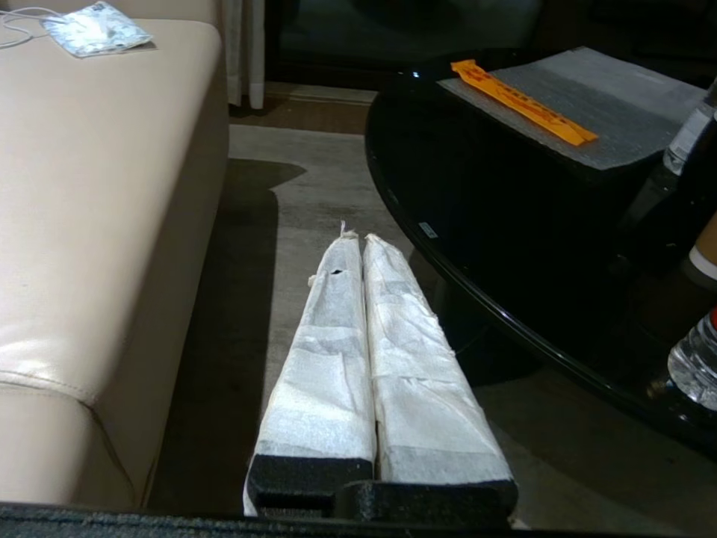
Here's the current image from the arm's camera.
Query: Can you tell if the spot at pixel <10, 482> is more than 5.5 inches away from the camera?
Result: yes
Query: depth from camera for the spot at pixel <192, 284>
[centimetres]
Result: 69.4 centimetres
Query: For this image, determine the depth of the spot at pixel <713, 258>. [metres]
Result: 0.538 metres
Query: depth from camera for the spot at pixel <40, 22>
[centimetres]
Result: 77.9 centimetres
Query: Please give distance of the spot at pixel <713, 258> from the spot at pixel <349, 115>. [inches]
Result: 52.0 inches
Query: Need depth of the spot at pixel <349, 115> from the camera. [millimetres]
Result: 1683 millimetres
